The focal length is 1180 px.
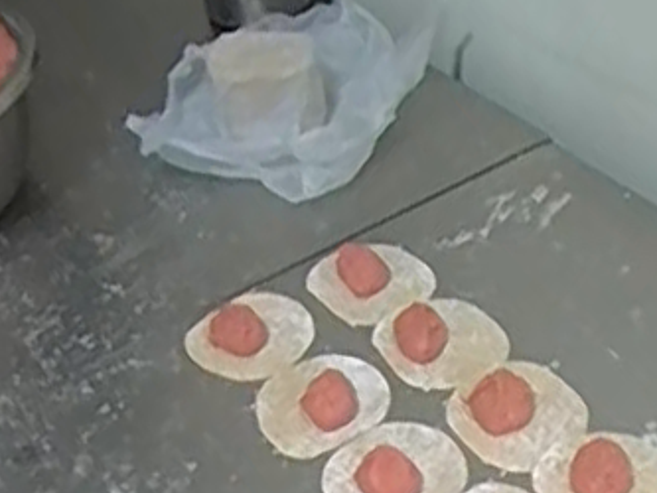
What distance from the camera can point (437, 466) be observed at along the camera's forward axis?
682 mm

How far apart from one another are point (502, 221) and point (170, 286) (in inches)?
9.53

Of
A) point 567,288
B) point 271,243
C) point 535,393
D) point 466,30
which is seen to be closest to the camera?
point 535,393

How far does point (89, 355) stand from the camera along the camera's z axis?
0.797 metres

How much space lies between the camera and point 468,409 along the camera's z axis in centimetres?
71.0

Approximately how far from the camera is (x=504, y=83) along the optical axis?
100.4 cm

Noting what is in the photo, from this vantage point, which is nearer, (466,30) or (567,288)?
(567,288)

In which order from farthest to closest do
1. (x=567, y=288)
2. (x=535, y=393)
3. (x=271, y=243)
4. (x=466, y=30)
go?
(x=466, y=30) → (x=271, y=243) → (x=567, y=288) → (x=535, y=393)

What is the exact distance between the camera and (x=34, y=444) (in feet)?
2.419

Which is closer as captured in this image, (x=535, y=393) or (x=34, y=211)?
(x=535, y=393)

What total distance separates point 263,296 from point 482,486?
8.42 inches

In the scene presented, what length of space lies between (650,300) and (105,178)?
0.434 metres

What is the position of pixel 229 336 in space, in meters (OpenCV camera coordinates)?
(-0.065, 0.059, 0.772)

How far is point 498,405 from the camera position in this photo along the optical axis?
27.77 inches

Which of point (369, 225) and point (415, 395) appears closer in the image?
point (415, 395)

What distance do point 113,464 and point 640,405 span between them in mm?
319

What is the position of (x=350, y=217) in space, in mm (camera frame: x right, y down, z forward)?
(17, -22, 894)

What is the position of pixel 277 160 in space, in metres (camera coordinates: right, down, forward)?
(-0.040, -0.067, 0.922)

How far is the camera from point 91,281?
33.65 inches

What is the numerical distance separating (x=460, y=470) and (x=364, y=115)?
328 mm

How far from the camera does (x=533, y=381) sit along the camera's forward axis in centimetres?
71.9

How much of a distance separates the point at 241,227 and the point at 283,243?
0.034 metres

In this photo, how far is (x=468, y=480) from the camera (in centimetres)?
67.3
